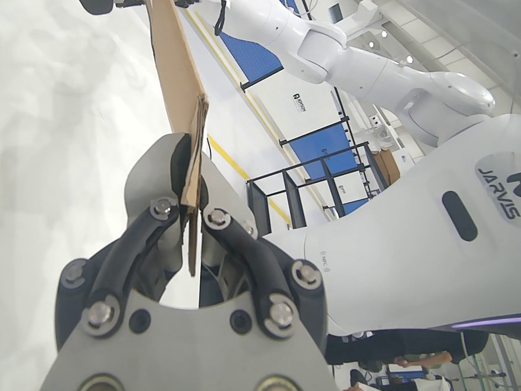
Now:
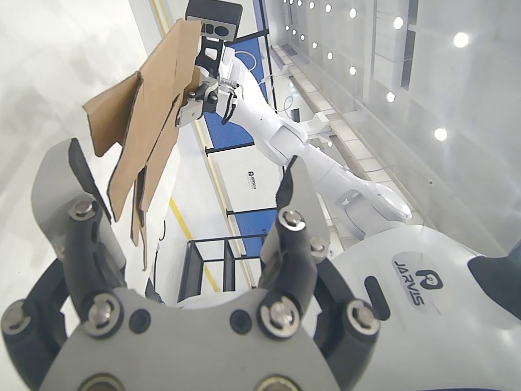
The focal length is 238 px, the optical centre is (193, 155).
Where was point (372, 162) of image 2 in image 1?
[440, 42]
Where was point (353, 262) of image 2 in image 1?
[425, 178]
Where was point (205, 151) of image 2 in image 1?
[241, 87]
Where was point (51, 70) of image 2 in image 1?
[22, 71]
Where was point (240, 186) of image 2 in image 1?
[288, 112]
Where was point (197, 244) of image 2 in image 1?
[256, 182]
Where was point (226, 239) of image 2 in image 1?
[284, 171]
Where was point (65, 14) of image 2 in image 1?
[17, 2]
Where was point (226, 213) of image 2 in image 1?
[280, 143]
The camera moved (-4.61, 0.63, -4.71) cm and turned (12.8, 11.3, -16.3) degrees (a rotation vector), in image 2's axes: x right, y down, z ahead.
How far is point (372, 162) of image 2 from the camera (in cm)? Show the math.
In image 1: (440, 42)
Lens distortion: too large to triangulate
Depth by eye: about 474.3 cm
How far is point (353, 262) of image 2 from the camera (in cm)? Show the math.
In image 1: (425, 178)
Lens distortion: too large to triangulate
Depth by eye: about 42.1 cm
